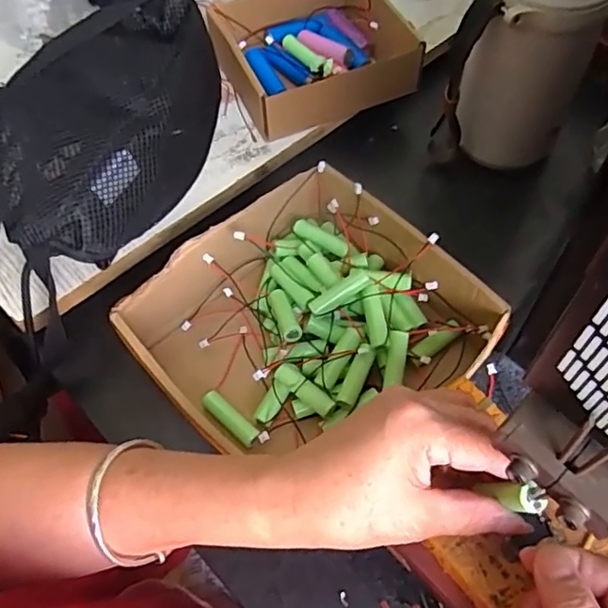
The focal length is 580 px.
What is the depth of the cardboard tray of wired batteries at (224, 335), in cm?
42.6
